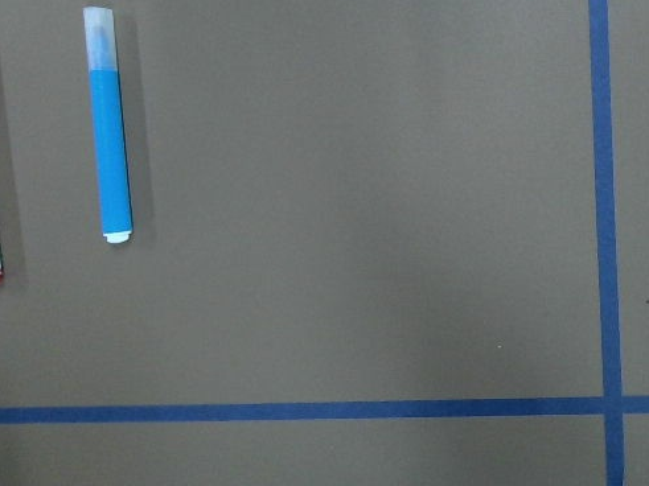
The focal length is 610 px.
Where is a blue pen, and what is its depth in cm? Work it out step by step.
Position in the image: (115, 209)
Edge pixels: (98, 8), (118, 241)
Size in pixels = sqrt((118 - 98)^2 + (241 - 8)^2) = 234 px
True size ≈ 13.3 cm
Depth = focal length * true size / size in pixels = 610 * 13.3 / 234 = 34.7 cm
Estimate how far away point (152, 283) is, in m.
0.358
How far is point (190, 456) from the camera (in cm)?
35.9
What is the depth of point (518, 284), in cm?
34.1
